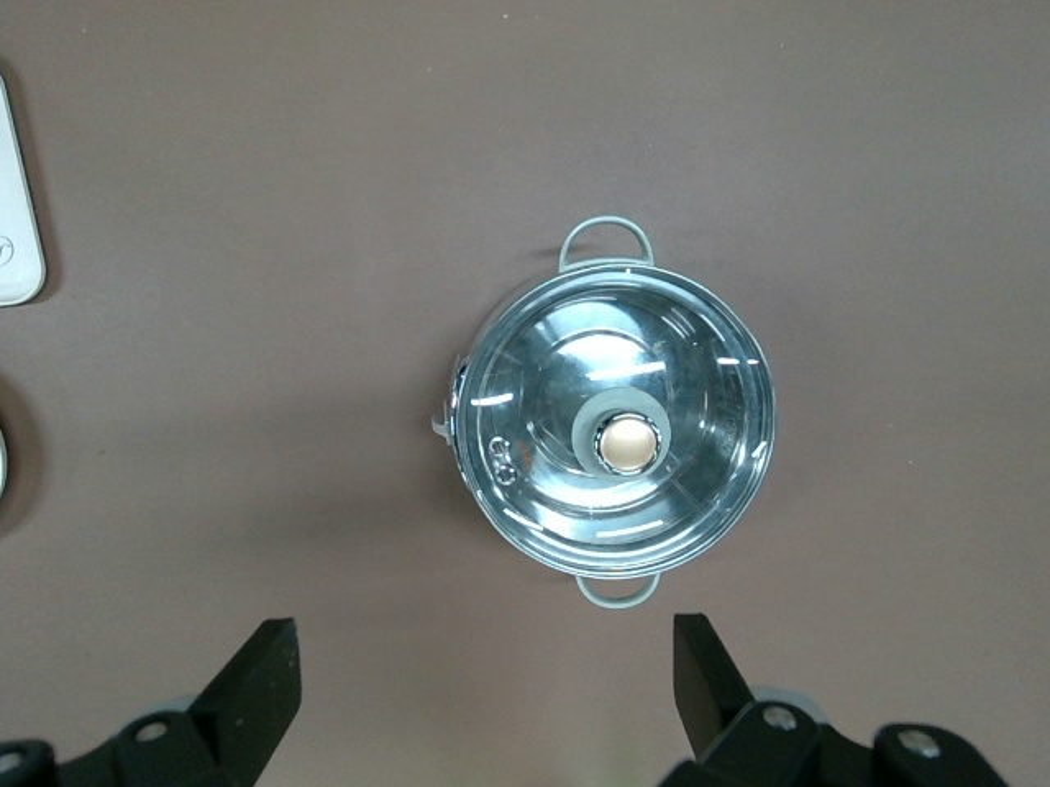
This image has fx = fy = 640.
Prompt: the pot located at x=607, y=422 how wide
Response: roughly 243 millimeters

